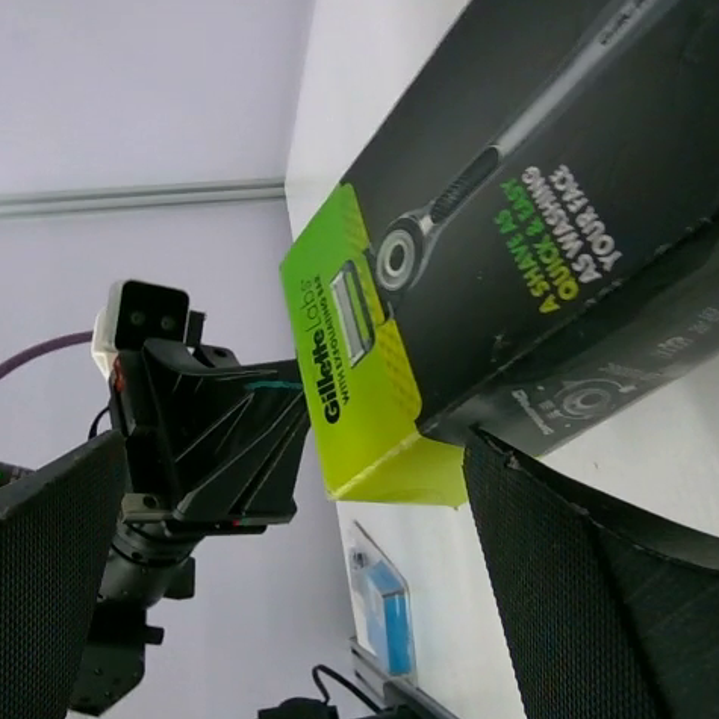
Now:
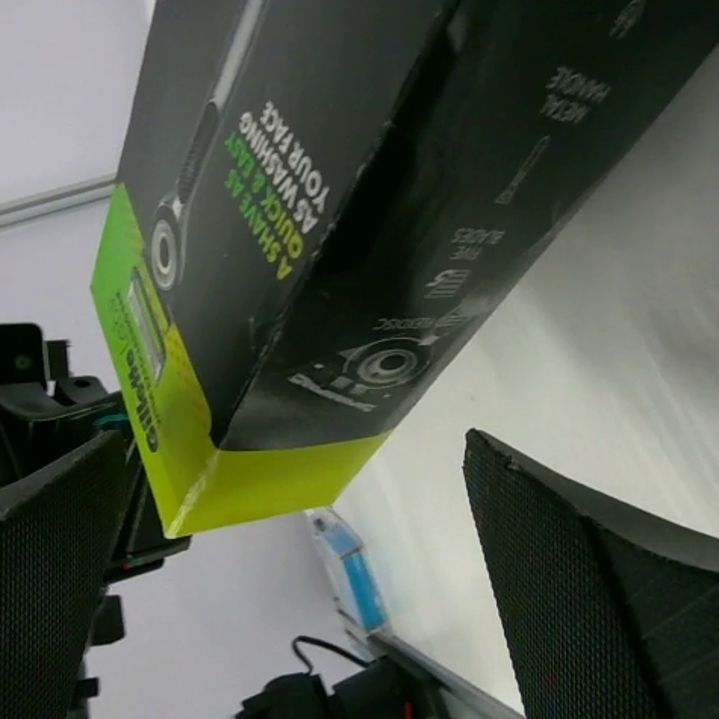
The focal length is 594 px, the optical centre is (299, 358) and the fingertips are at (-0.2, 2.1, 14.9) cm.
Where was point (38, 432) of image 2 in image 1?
[181, 385]
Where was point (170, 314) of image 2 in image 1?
[389, 310]
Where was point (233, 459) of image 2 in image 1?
[427, 446]
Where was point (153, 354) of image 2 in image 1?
[355, 340]
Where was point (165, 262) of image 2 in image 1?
[396, 266]
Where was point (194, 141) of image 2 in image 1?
[462, 174]
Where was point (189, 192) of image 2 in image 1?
[446, 216]
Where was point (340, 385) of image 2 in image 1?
[544, 407]
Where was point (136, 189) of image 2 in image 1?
[369, 196]
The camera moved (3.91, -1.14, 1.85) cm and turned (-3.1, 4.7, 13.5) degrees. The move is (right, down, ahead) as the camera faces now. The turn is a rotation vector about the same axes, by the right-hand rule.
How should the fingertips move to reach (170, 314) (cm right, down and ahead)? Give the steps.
Same point in image 1: (389, 310)
Lens distortion: small
Without the rotation = (389, 310) rotated by (3.1, -4.7, -13.5) degrees = (323, 264)
Shift in x = 323 - 170 = 153 px
Pixels from centre = 323 - 299 = 24 px
Depth = (focal length * move right - pixels from centre * move ahead) / shift = (594 * 3.91 - 24 * 1.85) / 153 = (2322.54 - 44.4) / 153 = 2278.14 / 153 = 14.9 cm
Right of the camera = (x - centre x) * depth / focal length = (170 - 299) * 14.9 / 594 = -3.2 cm
Down from the camera = (y - centre y) * depth / focal length = (314 - 358) * 14.9 / 594 = -1.1 cm
Offset = (right, down, depth) - fingertips = (-3.2, -1.1, 14.9) - (-0.2, 2.1, 14.9) = (-3.0, -3.2, 0.0) cm
Between the fingers? no
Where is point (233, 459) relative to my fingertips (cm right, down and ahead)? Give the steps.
Same point in image 1: (427, 446)
Lens distortion: small
Without the rotation = (427, 446) rotated by (3.1, -4.7, -13.5) degrees = (390, 387)
Shift in x = 390 - 233 = 157 px
Pixels from centre = 390 - 299 = 91 px
Depth = (focal length * move right - pixels from centre * move ahead) / shift = (594 * 3.91 - 91 * 1.85) / 157 = (2322.54 - 168.35) / 157 = 2154.19 / 157 = 13.7 cm
Right of the camera = (x - centre x) * depth / focal length = (233 - 299) * 13.7 / 594 = -1.5 cm
Down from the camera = (y - centre y) * depth / focal length = (459 - 358) * 13.7 / 594 = 2.3 cm
Offset = (right, down, depth) - fingertips = (-1.5, 2.3, 13.7) - (-0.2, 2.1, 14.9) = (-1.3, 0.2, -1.2) cm
Between the fingers? yes
